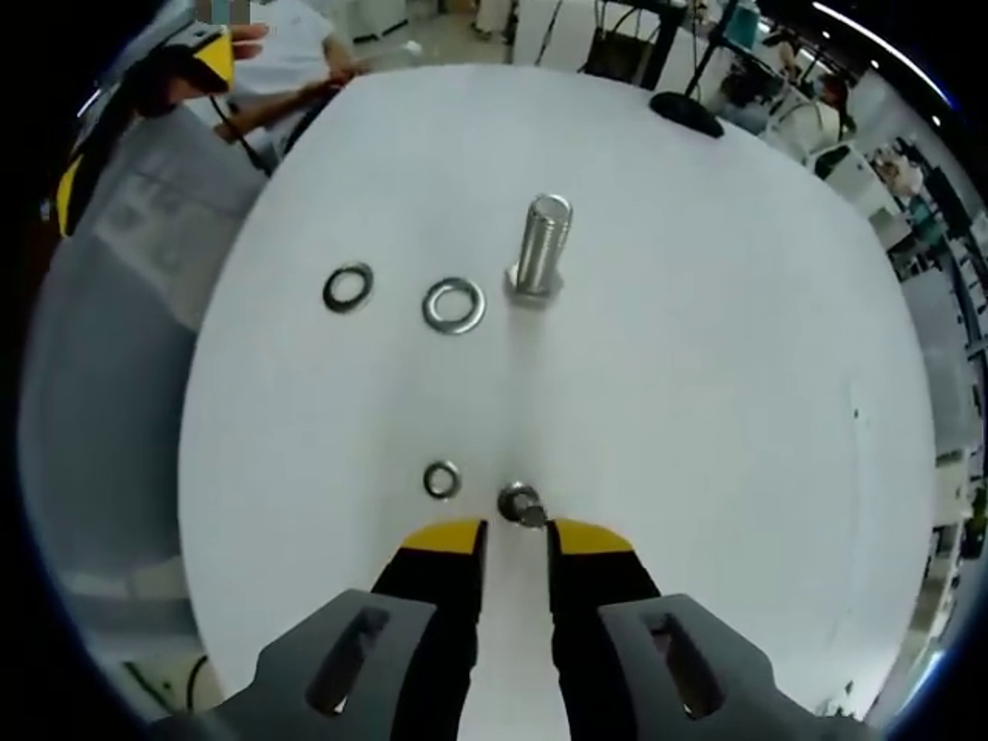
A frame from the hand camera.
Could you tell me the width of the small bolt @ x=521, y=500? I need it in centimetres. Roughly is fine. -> It measures about 2 centimetres.
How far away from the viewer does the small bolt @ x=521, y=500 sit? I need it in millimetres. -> It's roughly 152 millimetres from the lens.
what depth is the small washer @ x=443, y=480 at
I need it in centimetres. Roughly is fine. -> Roughly 15 centimetres from the viewpoint.
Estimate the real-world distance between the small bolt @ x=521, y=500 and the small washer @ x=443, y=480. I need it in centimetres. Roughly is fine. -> It comes to 4 centimetres.
